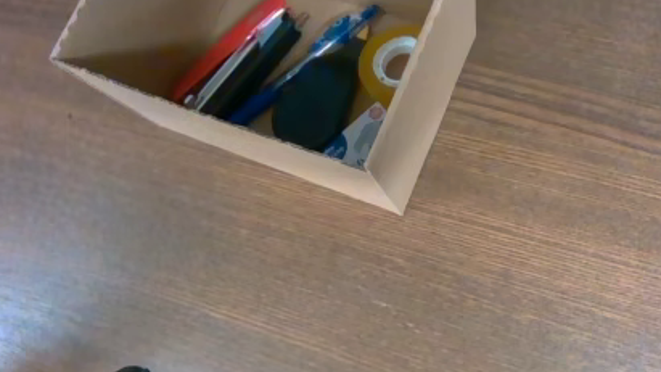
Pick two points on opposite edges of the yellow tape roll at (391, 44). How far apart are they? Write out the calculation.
Actual span ≈ 4.7 cm
Edges: (370, 92), (397, 28)
Span in pixels = √((397 − 370)² + (92 − 28)²) = 69 px
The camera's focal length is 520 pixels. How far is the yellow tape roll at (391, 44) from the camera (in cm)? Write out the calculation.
Distance from the camera = focal length × actual span / span in pixels = 520 × 4.7 / 69 = 35.4 cm
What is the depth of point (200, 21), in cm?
36.9
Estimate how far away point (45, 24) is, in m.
0.410
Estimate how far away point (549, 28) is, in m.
0.348
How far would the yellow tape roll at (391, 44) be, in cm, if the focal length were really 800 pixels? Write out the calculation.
Distance from the camera = focal length × actual span / span in pixels = 800 × 4.7 / 69 = 54.5 cm
